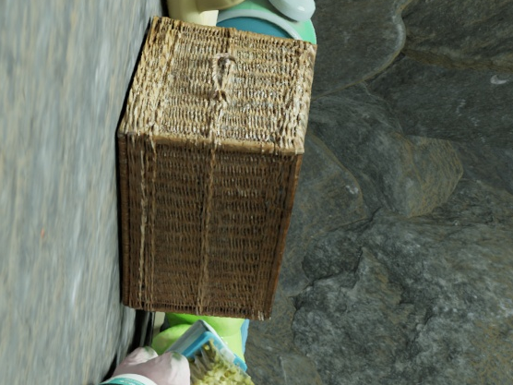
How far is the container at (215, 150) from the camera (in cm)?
59.6
